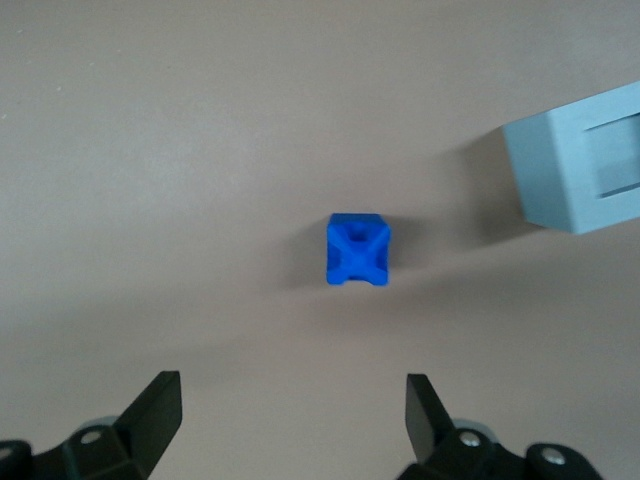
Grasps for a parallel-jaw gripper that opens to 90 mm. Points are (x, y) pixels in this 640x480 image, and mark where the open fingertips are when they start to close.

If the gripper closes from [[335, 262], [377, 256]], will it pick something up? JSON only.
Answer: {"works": false, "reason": "too_narrow"}

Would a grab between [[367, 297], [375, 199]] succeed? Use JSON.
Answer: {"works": true}

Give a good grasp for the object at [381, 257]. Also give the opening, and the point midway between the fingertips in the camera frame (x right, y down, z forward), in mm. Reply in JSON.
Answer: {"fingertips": [[314, 249], [400, 250]], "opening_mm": 65, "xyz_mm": [25, 7, 293]}

